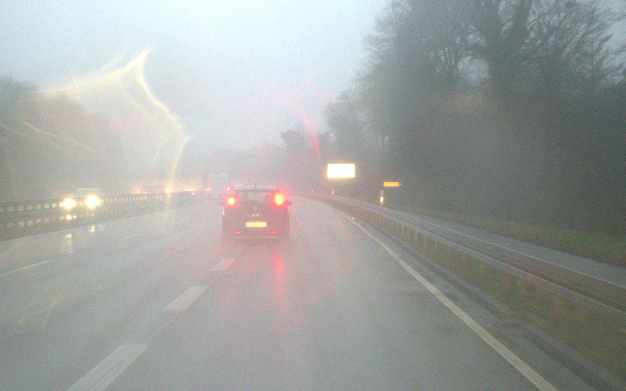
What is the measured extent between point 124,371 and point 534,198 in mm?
37949

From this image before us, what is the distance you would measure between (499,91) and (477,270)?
47344 millimetres

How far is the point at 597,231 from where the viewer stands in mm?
34056

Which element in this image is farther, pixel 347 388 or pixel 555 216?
pixel 555 216

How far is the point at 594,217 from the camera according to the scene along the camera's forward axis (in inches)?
1428

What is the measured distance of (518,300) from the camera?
44.8 feet

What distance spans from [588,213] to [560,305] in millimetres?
24587

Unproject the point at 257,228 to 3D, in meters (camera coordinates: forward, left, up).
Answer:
(26.10, 1.25, -0.87)

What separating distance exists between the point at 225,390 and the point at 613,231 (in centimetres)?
2593

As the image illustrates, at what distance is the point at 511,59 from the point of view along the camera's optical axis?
2506 inches

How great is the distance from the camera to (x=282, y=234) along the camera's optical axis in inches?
1030

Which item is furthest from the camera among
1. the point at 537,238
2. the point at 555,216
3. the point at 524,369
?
the point at 555,216

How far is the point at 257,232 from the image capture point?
26.1 m

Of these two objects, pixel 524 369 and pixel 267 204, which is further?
pixel 267 204

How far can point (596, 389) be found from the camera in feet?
27.2

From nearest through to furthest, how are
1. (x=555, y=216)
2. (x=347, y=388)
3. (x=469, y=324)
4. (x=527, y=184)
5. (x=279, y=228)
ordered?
(x=347, y=388) → (x=469, y=324) → (x=279, y=228) → (x=555, y=216) → (x=527, y=184)

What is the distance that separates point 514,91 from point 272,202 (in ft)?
132

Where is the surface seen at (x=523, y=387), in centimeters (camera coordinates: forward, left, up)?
(826, -157, -144)

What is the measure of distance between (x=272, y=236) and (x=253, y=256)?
66 cm

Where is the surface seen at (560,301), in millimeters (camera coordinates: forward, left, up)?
(13665, -3052, -1335)

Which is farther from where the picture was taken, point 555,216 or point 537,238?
point 555,216

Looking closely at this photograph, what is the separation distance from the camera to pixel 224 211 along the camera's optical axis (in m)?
26.2

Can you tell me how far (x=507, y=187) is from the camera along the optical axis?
1988 inches
